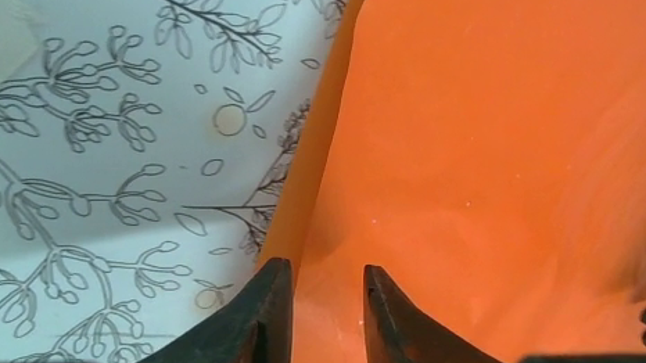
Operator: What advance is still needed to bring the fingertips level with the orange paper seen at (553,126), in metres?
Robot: 0.078
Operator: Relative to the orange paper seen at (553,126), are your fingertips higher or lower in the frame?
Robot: lower
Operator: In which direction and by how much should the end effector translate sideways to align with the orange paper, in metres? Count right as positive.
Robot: +0.088
